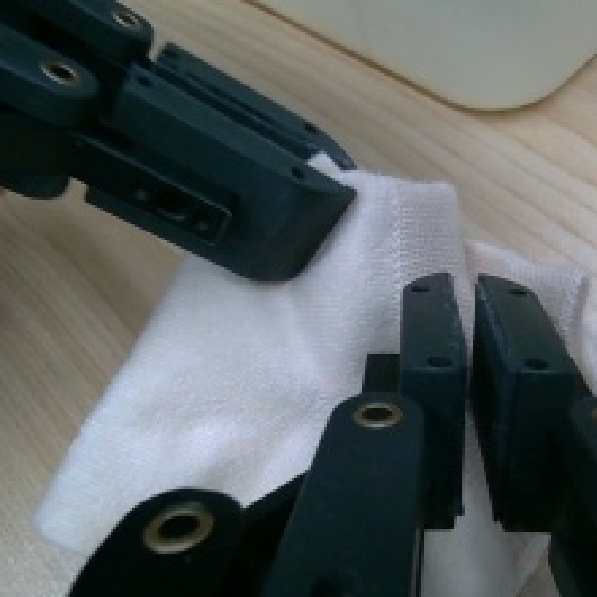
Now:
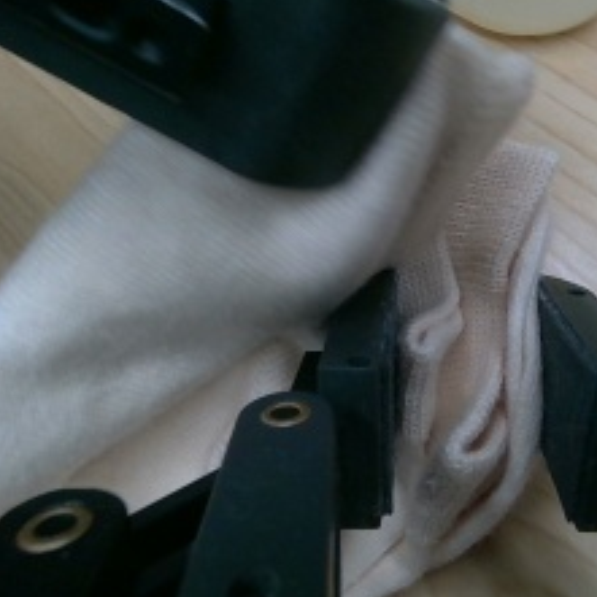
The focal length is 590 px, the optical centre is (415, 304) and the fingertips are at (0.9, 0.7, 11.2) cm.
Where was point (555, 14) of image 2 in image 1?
[518, 93]
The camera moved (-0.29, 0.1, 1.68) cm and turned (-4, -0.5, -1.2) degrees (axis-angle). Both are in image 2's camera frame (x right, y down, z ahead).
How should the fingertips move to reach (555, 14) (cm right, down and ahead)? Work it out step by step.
Same point in image 1: (518, 93)
Lens distortion: small
Corrected for the turn = (518, 93) rotated by (4, 0.5, 1.2) degrees = (531, 47)
Disparity in y = 47 - 14 = 33 px
Pixels from centre = 47 - 304 = -257 px
Depth = (focal length * move down - pixels from centre * move ahead) / disparity = (590 * 0.1 - (-257) * 1.68) / 33 = (59 - (-431.76)) / 33 = 490.76 / 33 = 14.9 cm
Right of the camera = (x - centre x) * depth / focal length = (555 - 415) * 14.9 / 590 = 3.5 cm
Down from the camera = (y - centre y) * depth / focal length = (14 - 304) * 14.9 / 590 = -7.3 cm
Offset = (right, down, depth) - fingertips = (3.5, -7.3, 14.9) - (0.9, 0.7, 11.2) = (2.6, -8.0, 3.7) cm
Is that point where the fingertips would close? no
